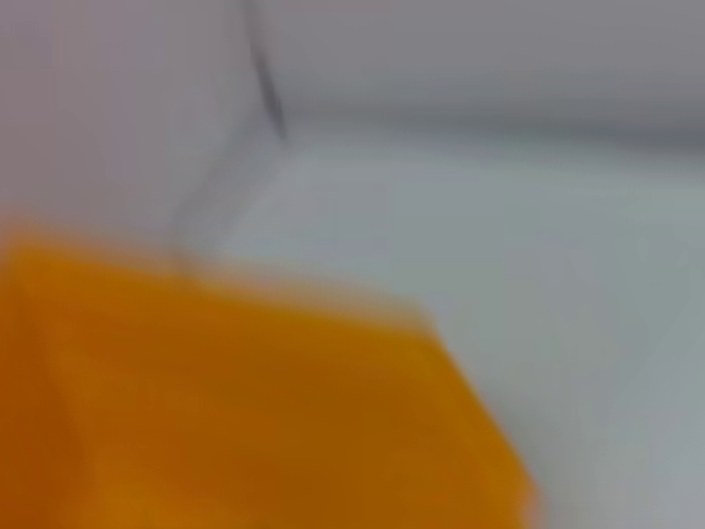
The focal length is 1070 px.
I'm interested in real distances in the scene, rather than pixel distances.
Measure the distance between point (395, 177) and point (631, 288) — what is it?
5.05 inches

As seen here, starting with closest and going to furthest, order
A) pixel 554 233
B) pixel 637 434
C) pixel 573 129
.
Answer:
pixel 637 434, pixel 554 233, pixel 573 129

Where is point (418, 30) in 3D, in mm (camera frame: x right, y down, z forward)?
(35, -123, 563)

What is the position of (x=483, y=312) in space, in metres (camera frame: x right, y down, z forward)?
(0.055, 0.020, 0.446)

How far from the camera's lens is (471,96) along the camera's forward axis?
565 millimetres

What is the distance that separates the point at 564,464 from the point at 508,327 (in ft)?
0.229

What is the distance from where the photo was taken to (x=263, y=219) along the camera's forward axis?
50.3cm

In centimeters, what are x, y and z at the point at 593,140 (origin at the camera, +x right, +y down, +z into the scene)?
(12.0, -6.2, 53.4)

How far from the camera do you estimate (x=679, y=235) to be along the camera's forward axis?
0.465m

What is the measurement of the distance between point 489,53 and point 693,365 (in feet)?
0.710

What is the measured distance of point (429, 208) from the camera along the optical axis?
49.5cm

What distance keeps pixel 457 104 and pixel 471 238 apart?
0.119 m

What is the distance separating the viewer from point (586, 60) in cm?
54.0

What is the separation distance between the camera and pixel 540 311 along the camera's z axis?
44.3 cm

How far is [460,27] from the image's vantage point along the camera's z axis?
1.823 feet

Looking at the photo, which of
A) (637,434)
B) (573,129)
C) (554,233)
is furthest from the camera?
(573,129)

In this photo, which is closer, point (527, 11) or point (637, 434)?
point (637, 434)

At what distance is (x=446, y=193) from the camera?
0.501m

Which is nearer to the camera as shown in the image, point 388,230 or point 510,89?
point 388,230

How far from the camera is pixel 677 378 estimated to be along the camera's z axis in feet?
1.349

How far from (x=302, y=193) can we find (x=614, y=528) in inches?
8.76

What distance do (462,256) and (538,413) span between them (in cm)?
9.1
